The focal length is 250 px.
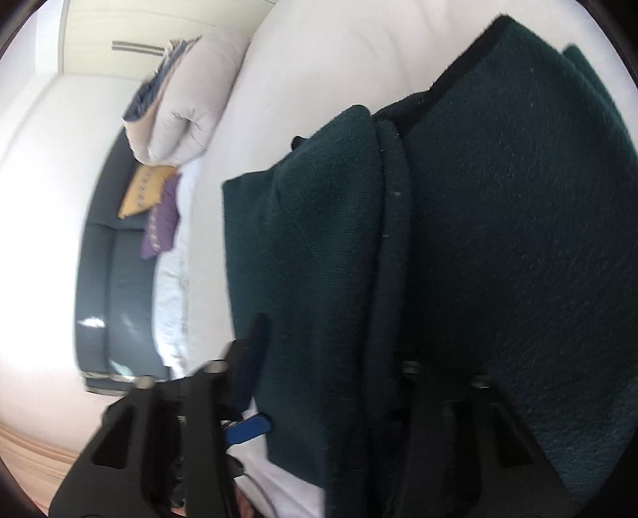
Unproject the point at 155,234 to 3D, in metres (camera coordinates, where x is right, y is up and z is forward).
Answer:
(-0.923, 0.159, 1.173)

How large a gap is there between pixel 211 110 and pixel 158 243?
30.22 inches

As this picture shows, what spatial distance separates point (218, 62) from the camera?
2.626ft

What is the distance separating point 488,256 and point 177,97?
1.143 m

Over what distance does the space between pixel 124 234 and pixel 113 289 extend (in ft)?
1.327

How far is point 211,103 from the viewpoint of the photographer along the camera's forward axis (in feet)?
2.670

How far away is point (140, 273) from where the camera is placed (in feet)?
4.556

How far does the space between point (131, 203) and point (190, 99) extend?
0.946m

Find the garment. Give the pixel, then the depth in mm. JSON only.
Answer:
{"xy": [498, 239], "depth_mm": 88}

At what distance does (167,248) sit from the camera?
117.1 centimetres

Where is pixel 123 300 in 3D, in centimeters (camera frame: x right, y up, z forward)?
(-139.4, -26.8, 134.0)

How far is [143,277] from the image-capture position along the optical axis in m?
1.391

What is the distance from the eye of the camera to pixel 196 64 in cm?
74.5

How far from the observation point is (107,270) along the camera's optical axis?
132.7cm

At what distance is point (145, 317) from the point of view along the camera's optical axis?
4.474ft

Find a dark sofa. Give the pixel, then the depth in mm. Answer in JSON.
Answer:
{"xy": [115, 287], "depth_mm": 1338}
